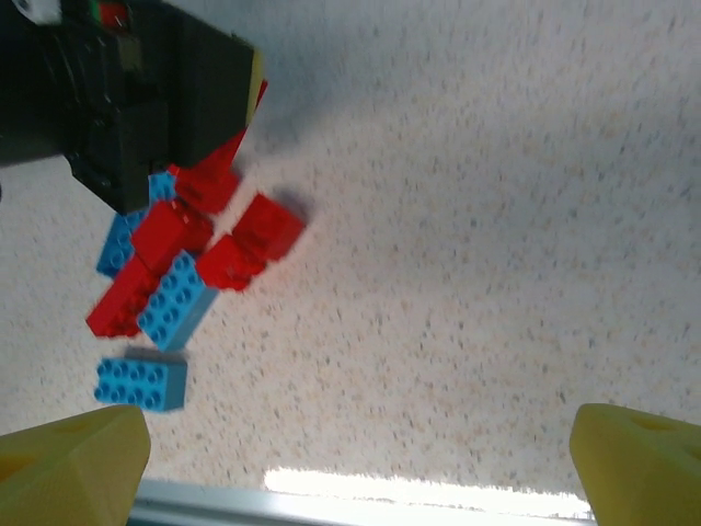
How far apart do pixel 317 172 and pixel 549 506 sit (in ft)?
0.750

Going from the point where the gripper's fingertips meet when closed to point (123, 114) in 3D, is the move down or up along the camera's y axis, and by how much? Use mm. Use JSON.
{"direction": "up", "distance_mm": 83}

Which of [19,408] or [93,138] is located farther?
[19,408]

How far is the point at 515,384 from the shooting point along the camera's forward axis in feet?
0.727

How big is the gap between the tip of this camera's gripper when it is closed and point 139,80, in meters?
0.129

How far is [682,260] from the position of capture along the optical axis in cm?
20.1

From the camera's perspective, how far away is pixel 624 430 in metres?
0.076

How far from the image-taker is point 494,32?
24.9cm

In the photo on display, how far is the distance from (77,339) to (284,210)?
0.222m

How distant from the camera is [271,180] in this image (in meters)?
0.294

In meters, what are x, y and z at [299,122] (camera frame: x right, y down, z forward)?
(-0.036, -0.099, 0.292)

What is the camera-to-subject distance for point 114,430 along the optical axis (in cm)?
8.1

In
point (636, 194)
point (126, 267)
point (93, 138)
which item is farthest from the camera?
point (126, 267)

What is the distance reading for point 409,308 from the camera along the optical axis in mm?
248

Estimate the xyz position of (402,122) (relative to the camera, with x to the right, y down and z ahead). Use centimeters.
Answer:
(3.1, -8.9, 26.4)

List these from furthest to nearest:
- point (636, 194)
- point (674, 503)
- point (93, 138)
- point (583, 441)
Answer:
point (636, 194) > point (93, 138) > point (583, 441) > point (674, 503)

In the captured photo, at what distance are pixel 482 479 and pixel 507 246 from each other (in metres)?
0.124

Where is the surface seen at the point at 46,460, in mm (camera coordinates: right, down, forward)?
(-48, 30, 67)

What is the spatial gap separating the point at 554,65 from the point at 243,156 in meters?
0.205

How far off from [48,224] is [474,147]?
366mm

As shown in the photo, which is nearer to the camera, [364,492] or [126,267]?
[364,492]

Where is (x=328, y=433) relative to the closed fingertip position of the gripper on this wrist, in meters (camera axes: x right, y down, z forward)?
(-0.016, 0.065, 0.164)

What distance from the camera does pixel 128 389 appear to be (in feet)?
0.962

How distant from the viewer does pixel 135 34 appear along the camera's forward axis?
0.134 metres

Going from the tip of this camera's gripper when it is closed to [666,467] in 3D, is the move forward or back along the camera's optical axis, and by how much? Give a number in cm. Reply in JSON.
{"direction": "back", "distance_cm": 2.7}

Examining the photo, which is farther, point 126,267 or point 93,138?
point 126,267

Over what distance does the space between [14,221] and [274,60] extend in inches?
11.58
